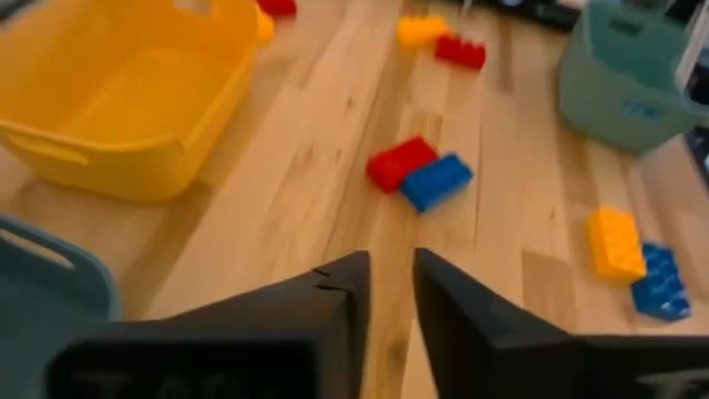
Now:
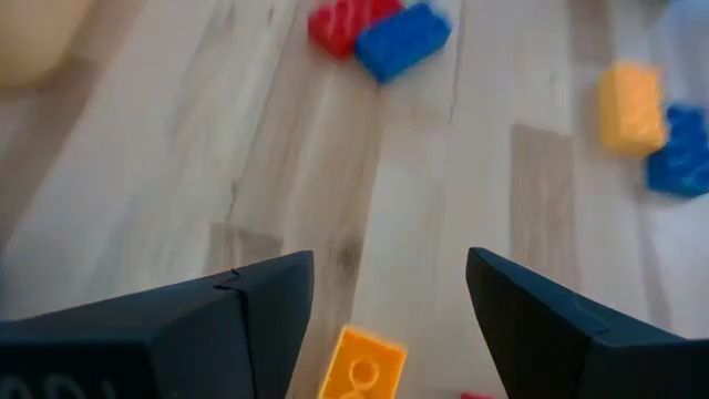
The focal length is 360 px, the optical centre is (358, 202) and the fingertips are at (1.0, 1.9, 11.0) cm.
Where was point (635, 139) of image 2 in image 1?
[621, 268]
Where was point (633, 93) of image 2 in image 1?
[615, 231]
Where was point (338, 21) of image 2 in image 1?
[390, 165]
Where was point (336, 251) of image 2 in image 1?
[387, 347]
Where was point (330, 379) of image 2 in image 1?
out of view
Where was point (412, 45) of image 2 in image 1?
[444, 186]
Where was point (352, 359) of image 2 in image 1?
out of view
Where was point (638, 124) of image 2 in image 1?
[622, 257]
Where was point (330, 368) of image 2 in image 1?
out of view
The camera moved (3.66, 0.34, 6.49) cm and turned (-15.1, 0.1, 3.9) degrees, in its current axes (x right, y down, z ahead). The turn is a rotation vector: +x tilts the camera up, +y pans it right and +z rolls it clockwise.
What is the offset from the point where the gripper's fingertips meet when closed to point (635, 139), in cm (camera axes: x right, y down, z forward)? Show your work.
In image 1: (621, 268)
Lens distortion: small, but the point shifts too little to triangulate reliably
Depth ≈ 24.0 cm
Right of the camera ≈ 18.7 cm
Down from the camera ≈ -4.3 cm
Offset = (right, down, depth) - fingertips = (18.7, -4.3, 24.0) - (1.0, 1.9, 11.0) = (17.7, -6.2, 13.0) cm
Between the fingers? no
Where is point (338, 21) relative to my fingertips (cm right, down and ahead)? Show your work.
In image 1: (390, 165)
Lens distortion: small
Corrected for the turn = (390, 165) rotated by (15.1, -0.1, -3.9) degrees = (385, 62)
Disparity in x = 385 - 338 = 47 px
Pixels from centre = 385 - 358 = 27 px
Depth = (focal length × move right - pixels from centre × move ahead) / disparity = (360 × 3.66 - 27 × 6.49) / 47 = (1317.6 - 175.23) / 47 = 1142.37 / 47 = 24.3 cm
Right of the camera = (x - centre x) × depth / focal length = (338 - 358) × 24.3 / 360 = -1.4 cm
Down from the camera = (y - centre y) × depth / focal length = (21 - 202) × 24.3 / 360 = -12.2 cm
Offset = (right, down, depth) - fingertips = (-1.4, -12.2, 24.3) - (1.0, 1.9, 11.0) = (-2.4, -14.1, 13.3) cm
Between the fingers? no
